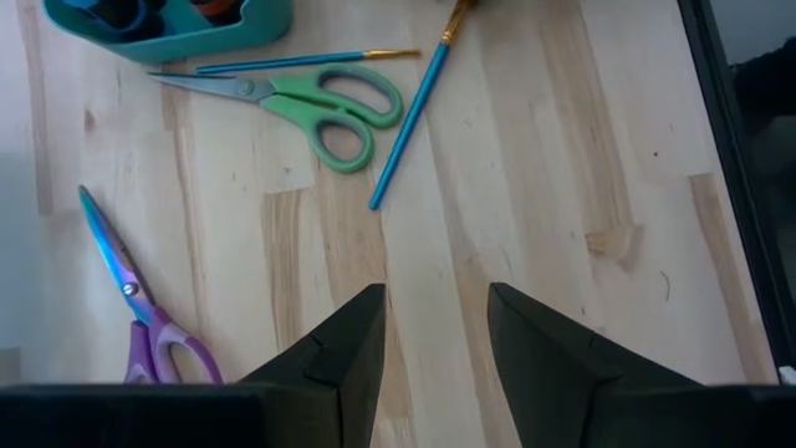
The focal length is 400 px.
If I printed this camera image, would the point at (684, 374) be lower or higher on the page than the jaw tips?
In the camera image, the point at (684, 374) appears lower than the jaw tips.
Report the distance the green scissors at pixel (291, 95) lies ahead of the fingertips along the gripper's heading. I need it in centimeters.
21.1 centimeters forward.
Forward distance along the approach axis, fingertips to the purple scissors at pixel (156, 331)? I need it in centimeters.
Approx. 14.1 centimeters.
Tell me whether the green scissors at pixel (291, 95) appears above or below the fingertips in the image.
The green scissors at pixel (291, 95) appears above the fingertips in the image.
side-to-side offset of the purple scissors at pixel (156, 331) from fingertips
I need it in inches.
Best guess: 7.2 inches to the left.
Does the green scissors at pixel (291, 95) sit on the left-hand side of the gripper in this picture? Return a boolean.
true
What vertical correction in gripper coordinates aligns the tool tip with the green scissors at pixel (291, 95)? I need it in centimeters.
Go 4.6 centimeters up.
